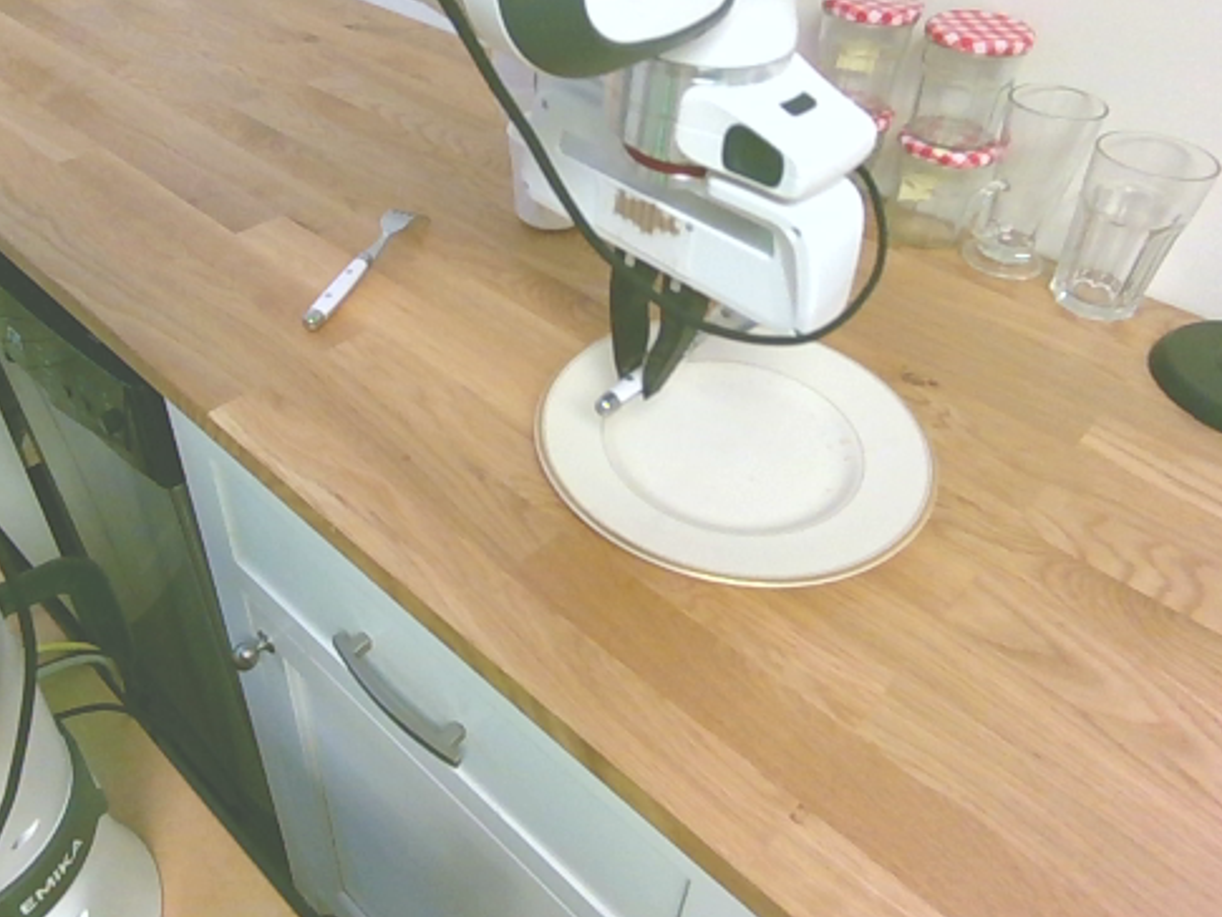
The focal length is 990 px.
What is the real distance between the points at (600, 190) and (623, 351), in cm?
10.4
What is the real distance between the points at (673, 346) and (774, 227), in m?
0.116
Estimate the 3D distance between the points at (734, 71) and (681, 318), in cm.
15.1
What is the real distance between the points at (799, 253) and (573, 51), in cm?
15.3
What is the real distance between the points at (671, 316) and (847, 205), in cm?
12.4
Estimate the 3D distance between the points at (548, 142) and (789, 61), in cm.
14.5
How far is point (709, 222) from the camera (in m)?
0.493
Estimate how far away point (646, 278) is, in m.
0.556
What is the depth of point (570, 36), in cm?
36.3
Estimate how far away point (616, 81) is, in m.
0.466
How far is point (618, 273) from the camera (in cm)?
56.7
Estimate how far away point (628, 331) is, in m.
0.582
